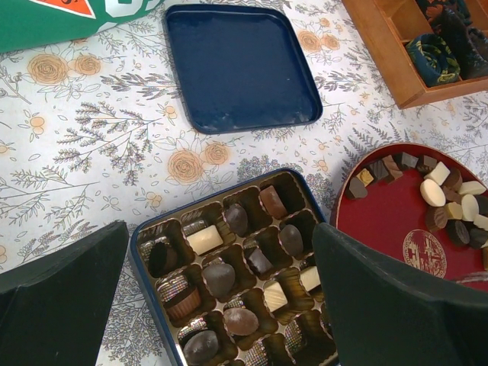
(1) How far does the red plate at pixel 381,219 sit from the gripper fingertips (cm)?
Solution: 33.7 cm
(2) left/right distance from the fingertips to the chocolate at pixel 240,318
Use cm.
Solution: 1.7 cm right
